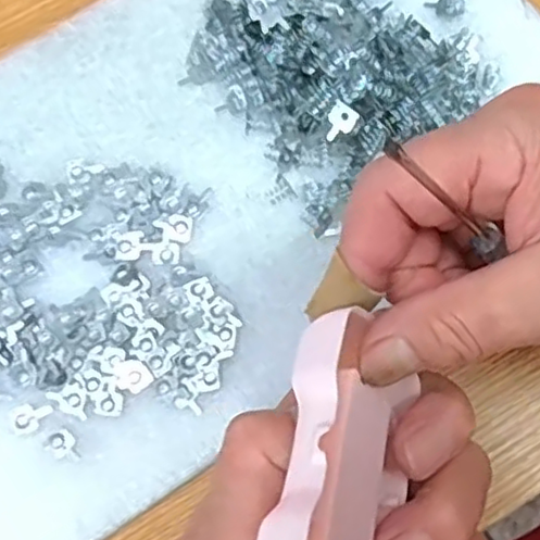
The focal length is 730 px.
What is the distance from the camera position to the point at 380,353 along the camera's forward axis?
19.7 centimetres

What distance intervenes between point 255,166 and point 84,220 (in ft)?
0.230

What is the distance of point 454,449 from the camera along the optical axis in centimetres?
20.5

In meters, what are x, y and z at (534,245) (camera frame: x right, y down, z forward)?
(0.069, -0.007, 0.182)

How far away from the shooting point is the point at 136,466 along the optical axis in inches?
10.73

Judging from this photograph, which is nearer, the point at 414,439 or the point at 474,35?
the point at 414,439

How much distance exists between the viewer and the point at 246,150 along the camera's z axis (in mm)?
298

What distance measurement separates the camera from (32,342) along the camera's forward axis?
0.289 m

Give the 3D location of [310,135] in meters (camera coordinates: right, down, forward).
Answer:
(0.016, -0.052, 0.287)

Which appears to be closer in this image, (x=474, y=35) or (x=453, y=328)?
(x=453, y=328)

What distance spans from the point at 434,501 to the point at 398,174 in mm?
91

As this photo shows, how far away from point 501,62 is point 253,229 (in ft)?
0.403

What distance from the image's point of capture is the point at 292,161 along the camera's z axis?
29.0cm

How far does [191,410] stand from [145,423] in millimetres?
18

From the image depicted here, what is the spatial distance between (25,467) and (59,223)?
9.4cm

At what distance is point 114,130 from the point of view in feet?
1.017

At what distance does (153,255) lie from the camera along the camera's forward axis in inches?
11.42

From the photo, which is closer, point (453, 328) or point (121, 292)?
point (453, 328)

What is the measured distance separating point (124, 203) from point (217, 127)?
4.8 cm

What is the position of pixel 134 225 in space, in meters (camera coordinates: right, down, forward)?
(-0.051, -0.017, 0.295)

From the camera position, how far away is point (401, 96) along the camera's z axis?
10.76 inches
